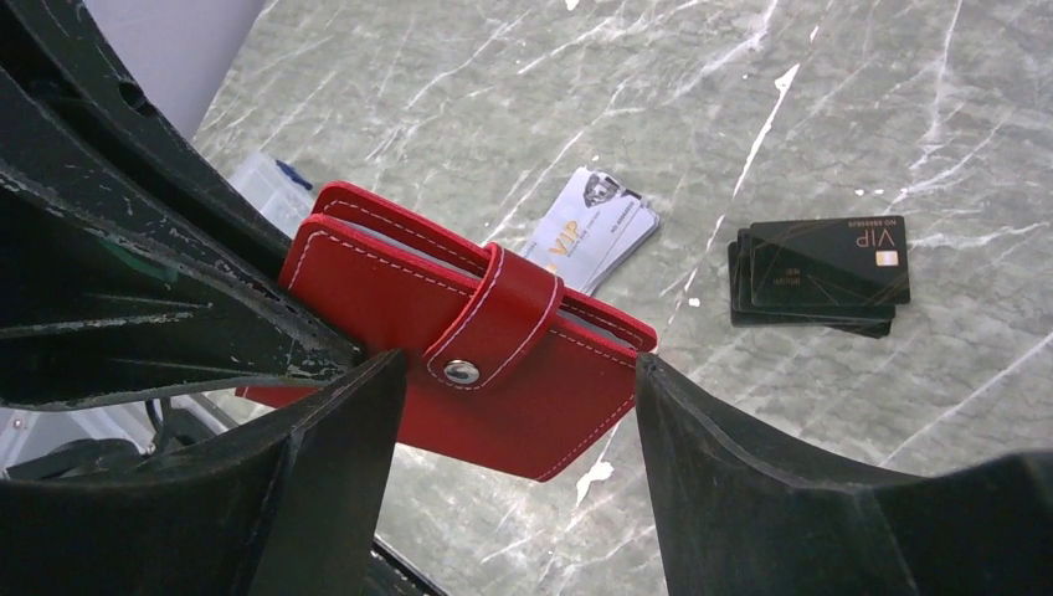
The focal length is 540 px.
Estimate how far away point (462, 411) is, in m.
0.160
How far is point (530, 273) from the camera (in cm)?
13.8
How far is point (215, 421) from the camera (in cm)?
46.2
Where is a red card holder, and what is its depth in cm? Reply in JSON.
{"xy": [520, 348], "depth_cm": 14.1}
